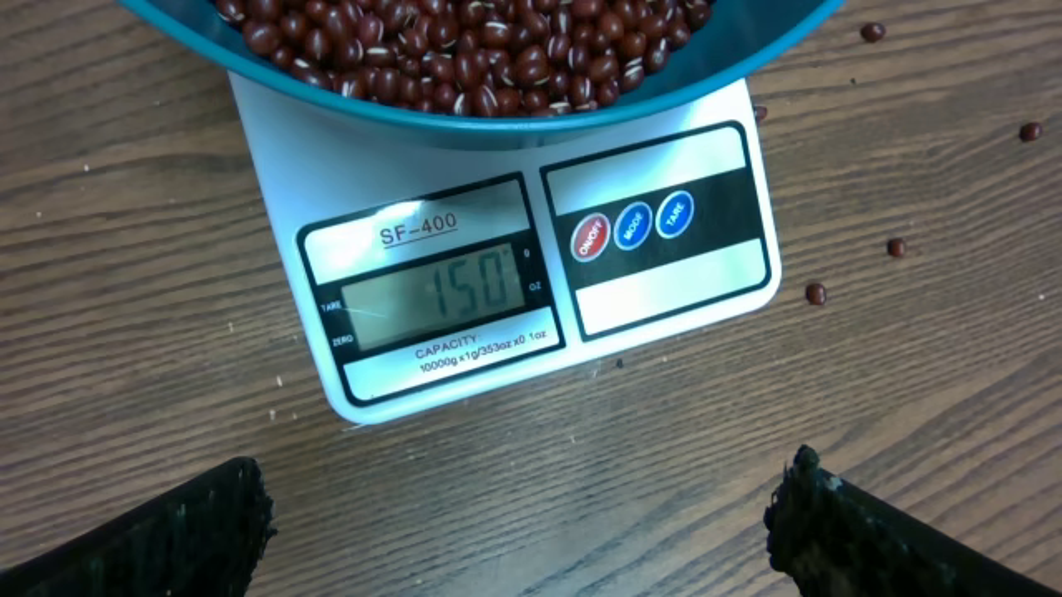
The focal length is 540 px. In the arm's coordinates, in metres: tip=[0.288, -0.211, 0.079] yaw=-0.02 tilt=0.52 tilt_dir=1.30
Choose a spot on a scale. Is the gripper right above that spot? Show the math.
Scale: pixel (488, 266)
Spot straight below the gripper: (493, 411)
Gap right in the picture: about -0.004 m
Gap up in the picture: about 0.047 m
Picture right, in the arm's axes = (cos(yaw), sin(yaw)) = (cos(-0.02), sin(-0.02)) = (1.000, -0.020)
Picture up, in the arm's axes = (-sin(yaw), cos(yaw)) = (0.020, 1.000)
Move = gap right * picture right + gap up * picture up = -0.004 * (1.000, -0.020) + 0.047 * (0.020, 1.000) = (-0.003, 0.047) m
Goal = tip + move = (0.288, -0.211) + (-0.003, 0.047) = (0.285, -0.164) m
Distance to move = sqrt((-0.003)^2 + 0.047^2) = 0.047 m
Lined up (within 0.02 m)? 0.047 >= 0.02, so no
